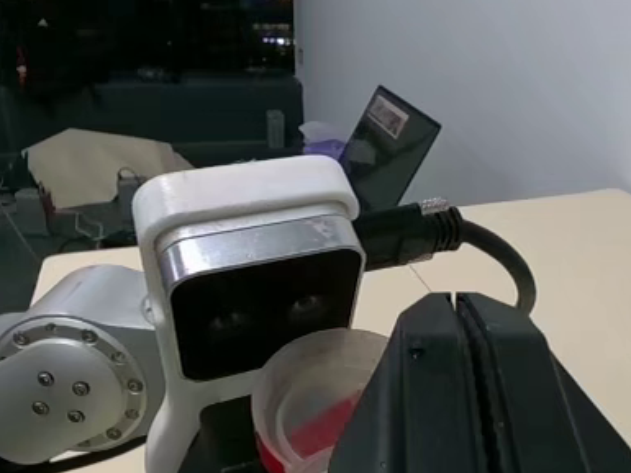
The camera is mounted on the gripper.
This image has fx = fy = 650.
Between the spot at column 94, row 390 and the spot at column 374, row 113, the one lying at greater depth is the spot at column 374, row 113.
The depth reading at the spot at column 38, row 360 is 0.222 m.
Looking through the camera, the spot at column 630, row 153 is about 0.772 m away.
